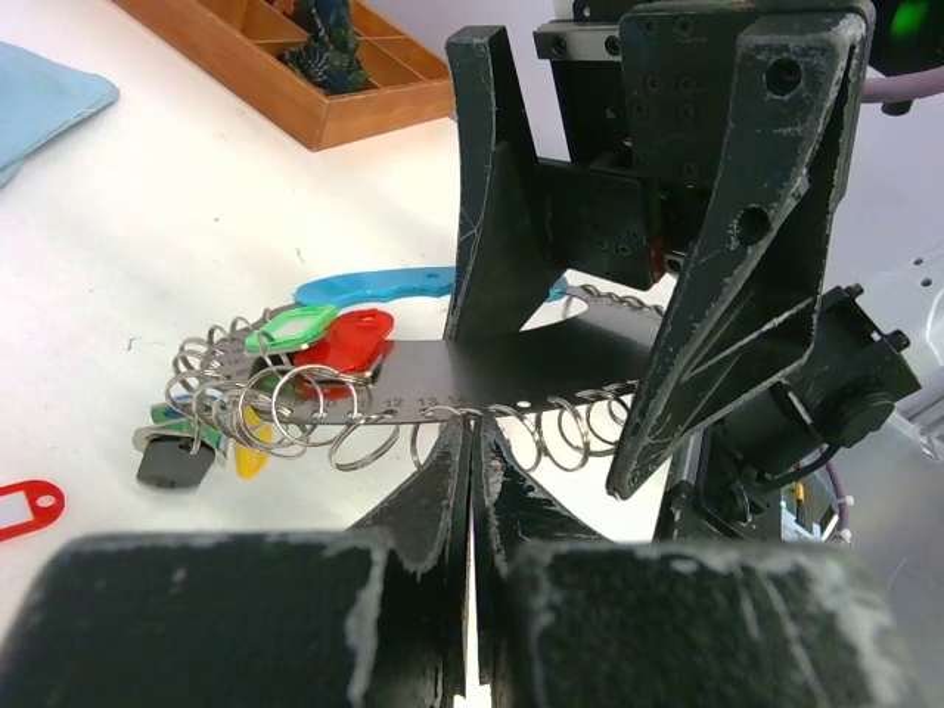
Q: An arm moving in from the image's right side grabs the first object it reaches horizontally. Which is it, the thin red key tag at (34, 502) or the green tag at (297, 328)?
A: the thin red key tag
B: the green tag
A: B
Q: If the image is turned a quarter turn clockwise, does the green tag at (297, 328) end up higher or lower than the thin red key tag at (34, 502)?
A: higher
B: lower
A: B
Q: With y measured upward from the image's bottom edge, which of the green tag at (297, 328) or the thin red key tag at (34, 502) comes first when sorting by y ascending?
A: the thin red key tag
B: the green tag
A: A
